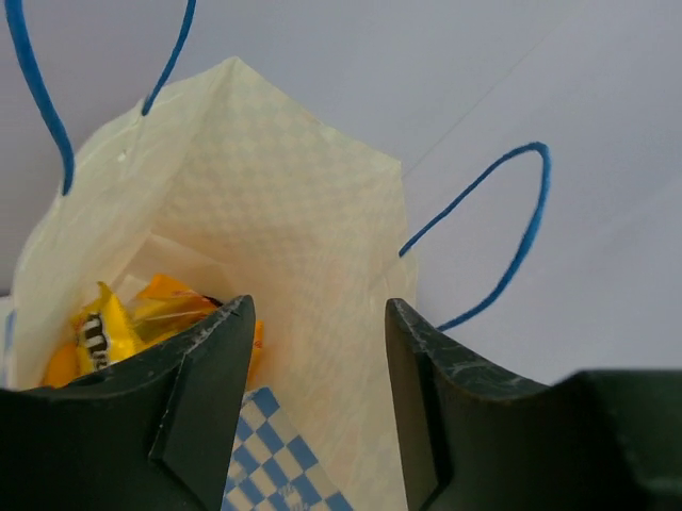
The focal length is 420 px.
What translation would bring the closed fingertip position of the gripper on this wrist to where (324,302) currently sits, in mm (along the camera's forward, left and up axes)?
(207, 2, -20)

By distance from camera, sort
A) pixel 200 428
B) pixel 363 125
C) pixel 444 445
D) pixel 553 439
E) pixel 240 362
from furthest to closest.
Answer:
pixel 363 125
pixel 240 362
pixel 200 428
pixel 444 445
pixel 553 439

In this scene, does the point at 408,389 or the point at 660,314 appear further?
the point at 660,314

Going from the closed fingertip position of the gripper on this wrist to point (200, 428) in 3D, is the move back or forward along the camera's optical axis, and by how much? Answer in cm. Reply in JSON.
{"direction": "back", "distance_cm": 5.6}

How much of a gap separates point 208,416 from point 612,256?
591mm

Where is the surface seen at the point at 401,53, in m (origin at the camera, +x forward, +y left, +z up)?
(0.407, -0.067, 0.202)

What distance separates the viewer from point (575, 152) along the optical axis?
544mm

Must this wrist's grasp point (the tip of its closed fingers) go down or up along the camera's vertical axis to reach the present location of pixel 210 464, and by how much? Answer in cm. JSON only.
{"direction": "down", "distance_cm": 3.3}

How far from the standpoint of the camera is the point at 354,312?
0.996 feet

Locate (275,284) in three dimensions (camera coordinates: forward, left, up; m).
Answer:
(0.452, 0.062, -0.027)

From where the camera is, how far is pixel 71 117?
313 mm

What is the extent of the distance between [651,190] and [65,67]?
0.61m

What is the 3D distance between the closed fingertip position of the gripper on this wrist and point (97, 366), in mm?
207

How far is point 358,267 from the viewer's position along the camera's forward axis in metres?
0.32

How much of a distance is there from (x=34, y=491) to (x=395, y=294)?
23.0 cm

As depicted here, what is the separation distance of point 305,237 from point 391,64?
193 mm

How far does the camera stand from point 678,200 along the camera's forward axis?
0.49 meters

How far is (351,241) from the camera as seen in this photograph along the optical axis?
356 millimetres

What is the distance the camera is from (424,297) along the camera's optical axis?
0.71 meters

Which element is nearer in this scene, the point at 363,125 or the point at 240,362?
the point at 240,362

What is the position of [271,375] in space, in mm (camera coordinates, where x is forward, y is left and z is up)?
(399, 59, -110)

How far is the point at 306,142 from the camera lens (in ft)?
1.06

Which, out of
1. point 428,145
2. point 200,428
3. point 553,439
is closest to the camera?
point 553,439

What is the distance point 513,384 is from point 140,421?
0.202 ft

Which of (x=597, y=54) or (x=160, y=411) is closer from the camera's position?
(x=160, y=411)

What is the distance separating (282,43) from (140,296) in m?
0.25

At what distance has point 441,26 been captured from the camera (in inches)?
16.01
